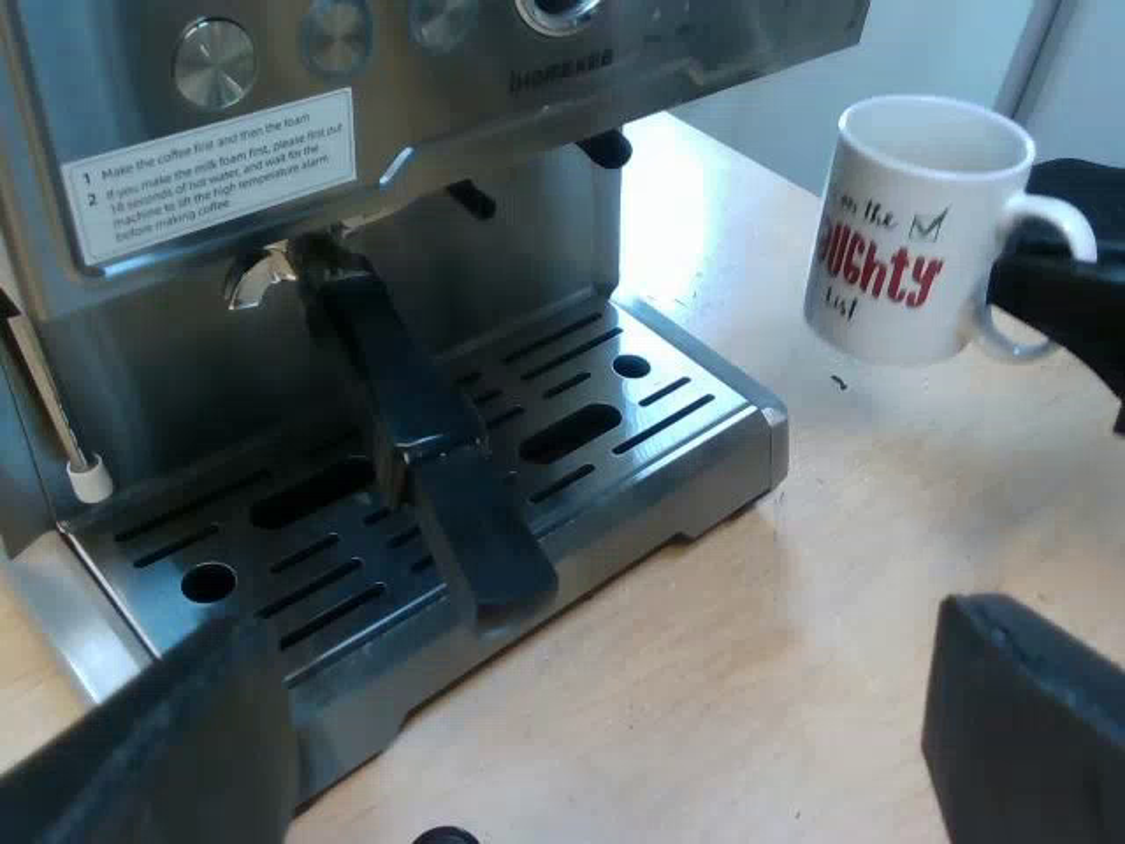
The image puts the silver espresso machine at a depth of 30 cm.
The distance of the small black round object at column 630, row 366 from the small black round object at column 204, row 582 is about 23 cm.
